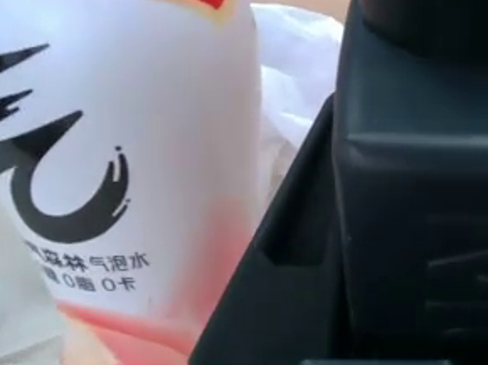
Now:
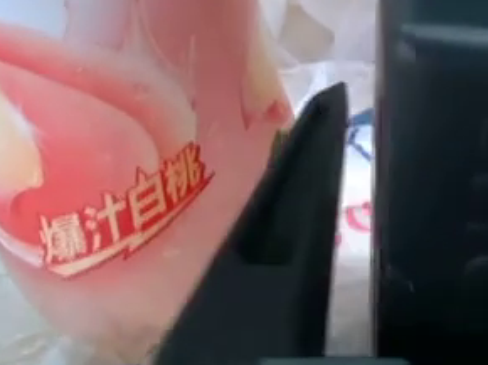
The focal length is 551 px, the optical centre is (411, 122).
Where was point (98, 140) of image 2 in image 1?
out of view
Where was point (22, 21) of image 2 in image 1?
[126, 314]
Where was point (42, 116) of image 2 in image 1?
[127, 359]
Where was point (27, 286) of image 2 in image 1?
out of view
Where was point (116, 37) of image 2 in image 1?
[176, 316]
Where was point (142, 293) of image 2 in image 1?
out of view
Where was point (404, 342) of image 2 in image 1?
on the gripper
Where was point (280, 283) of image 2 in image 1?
on the gripper
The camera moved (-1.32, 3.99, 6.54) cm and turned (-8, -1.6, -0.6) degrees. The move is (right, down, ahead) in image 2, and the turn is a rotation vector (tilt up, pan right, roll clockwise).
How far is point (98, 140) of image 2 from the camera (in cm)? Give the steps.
In image 1: out of view, so can't triangulate
Estimated depth ≈ 8.5 cm
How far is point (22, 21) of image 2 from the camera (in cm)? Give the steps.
In image 1: (126, 314)
Lens distortion: small
Corrected for the turn = (126, 314) rotated by (8, 1.6, 0.6) degrees = (154, 227)
Parallax in y = 227 − 21 = 206 px
Pixels from centre = 227 − 122 = 105 px
Depth = (focal length × move down − pixels from centre × move ahead) / parallax = (551 × 3.99 − 105 × 6.54) / 206 = (2198.49 − 686.7) / 206 = 1511.79 / 206 = 7.3 cm
